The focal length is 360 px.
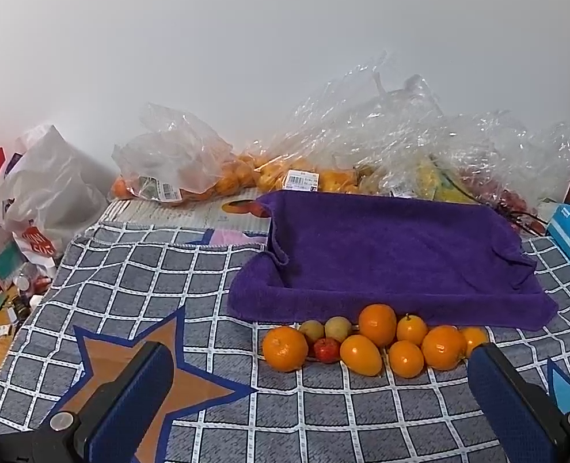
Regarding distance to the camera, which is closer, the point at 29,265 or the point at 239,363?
the point at 239,363

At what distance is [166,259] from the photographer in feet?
1.39

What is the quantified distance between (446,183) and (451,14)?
0.30 meters

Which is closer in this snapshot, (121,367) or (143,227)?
(121,367)

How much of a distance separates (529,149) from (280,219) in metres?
0.49

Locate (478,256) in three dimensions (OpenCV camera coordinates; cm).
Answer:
(26.6, 3.3, 43.8)

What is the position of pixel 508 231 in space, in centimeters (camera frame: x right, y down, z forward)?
(32.7, -0.2, 44.7)

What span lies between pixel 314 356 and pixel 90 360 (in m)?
0.22

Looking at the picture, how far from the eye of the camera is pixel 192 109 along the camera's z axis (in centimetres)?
58.6

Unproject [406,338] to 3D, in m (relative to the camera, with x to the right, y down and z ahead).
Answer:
(0.114, 0.101, 0.311)

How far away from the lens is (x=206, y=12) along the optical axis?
492 mm

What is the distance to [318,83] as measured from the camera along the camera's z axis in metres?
0.56

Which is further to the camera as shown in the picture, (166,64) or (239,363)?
(166,64)

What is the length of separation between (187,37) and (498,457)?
685mm

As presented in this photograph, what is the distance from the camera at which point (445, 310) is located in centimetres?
33.6

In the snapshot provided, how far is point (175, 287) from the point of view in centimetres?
38.9

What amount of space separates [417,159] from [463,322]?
0.29 m

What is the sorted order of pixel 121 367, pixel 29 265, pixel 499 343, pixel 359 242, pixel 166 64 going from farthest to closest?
pixel 29 265, pixel 166 64, pixel 359 242, pixel 499 343, pixel 121 367

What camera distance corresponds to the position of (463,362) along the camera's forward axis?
0.987ft

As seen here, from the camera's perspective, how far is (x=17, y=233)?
1.845 feet

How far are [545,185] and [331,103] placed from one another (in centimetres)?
45.5

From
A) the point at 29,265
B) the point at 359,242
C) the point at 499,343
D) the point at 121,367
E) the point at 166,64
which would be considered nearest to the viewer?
the point at 121,367

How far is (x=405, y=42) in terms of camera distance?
509mm
